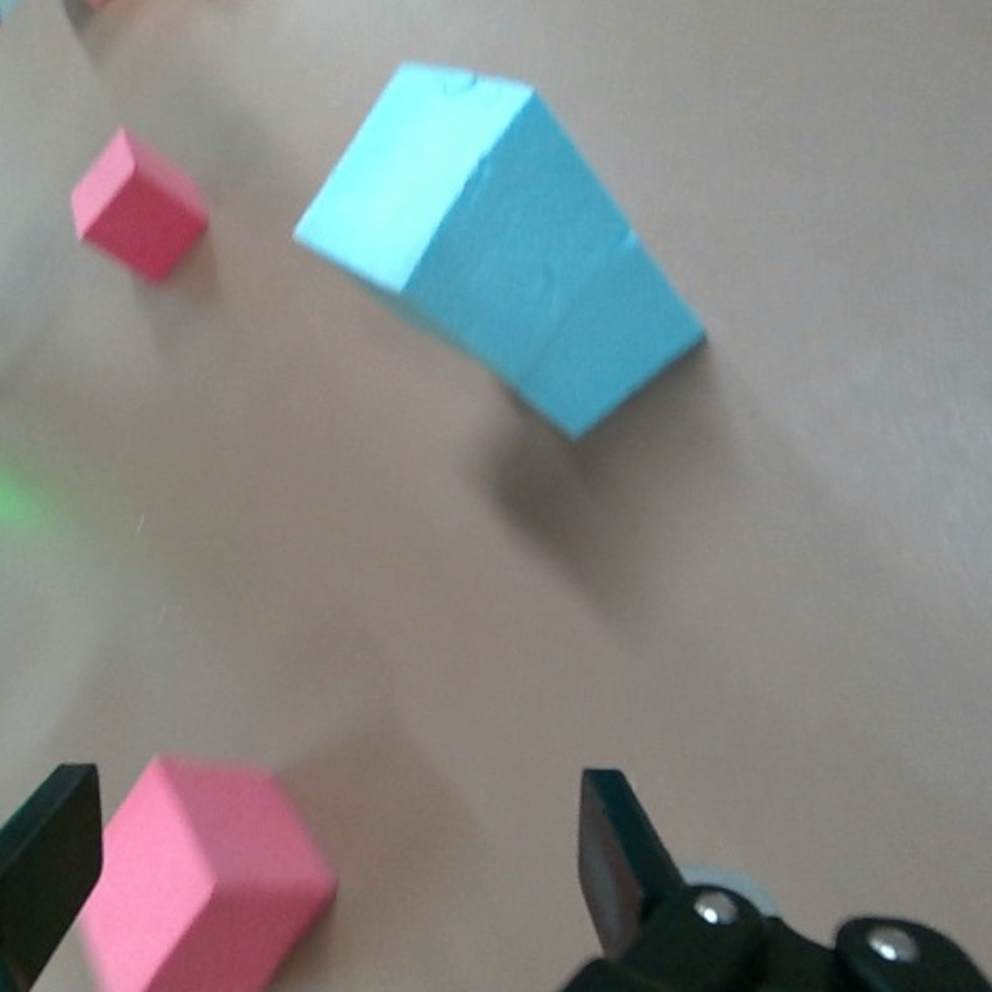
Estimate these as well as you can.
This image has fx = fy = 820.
The remaining forward travel before the fingers are even with the blue cube at [464, 208] is 5.8 cm.
The side-to-side move that centers the gripper on the blue cube at [464, 208] is 2.7 cm right.
In the eye-in-hand camera, the up/down gap between the gripper's aim and the blue cube at [464, 208] is 12.5 cm up.
